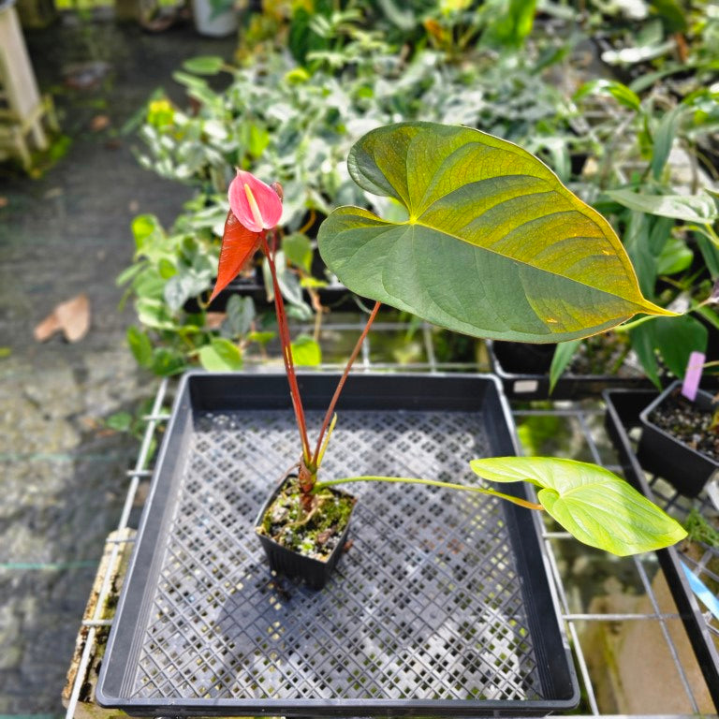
Q1. What's the length of the vector from the purple plant tag near (693,374) to the potted anthurium plant near (456,283)?
A1. ~42.4 cm

Q2. Depth of the square plastic pot near (295,558) from the viewer?
A2. Approximately 94.8 cm.

Q3. which is deeper the potted anthurium plant near (456,283) or the purple plant tag
A3. Farther: the purple plant tag

Q4. Could you estimate how far the black plastic tray near (381,598) is from the camera?
A4. About 97.5 cm from the camera.

